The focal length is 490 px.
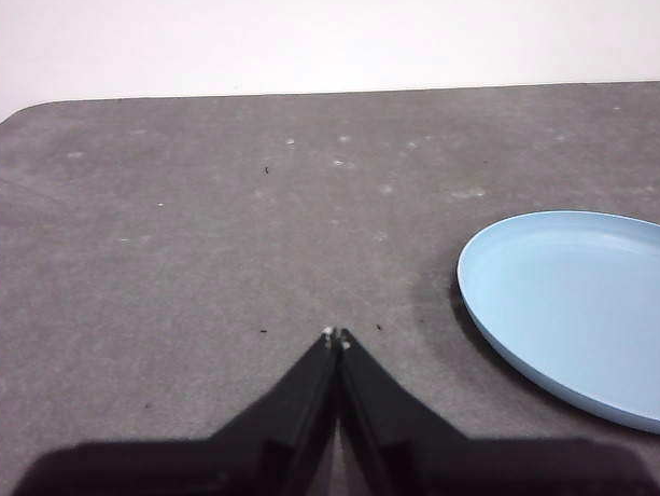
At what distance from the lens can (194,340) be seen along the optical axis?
30.1cm

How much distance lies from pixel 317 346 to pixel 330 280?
232mm

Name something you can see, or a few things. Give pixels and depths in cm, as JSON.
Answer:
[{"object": "plate", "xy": [574, 305], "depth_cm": 32.1}]

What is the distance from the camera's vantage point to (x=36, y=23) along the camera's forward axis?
661 mm

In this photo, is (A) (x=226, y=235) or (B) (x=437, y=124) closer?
(A) (x=226, y=235)

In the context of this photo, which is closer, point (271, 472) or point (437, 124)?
point (271, 472)

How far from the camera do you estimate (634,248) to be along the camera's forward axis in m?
0.36

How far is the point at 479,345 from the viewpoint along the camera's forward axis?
0.30m

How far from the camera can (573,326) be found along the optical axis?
0.31m

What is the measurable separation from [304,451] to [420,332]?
9.17 inches

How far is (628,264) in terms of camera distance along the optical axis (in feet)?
1.17

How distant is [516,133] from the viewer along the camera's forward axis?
599 millimetres

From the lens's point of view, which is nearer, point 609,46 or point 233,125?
point 233,125

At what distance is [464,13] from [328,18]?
0.20m

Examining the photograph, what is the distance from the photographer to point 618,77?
0.78 m

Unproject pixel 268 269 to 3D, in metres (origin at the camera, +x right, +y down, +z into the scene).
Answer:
(-0.046, 0.016, 0.364)

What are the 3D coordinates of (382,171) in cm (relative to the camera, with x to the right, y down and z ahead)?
(5.5, -7.9, 50.8)

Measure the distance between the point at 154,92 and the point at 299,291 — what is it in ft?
1.71
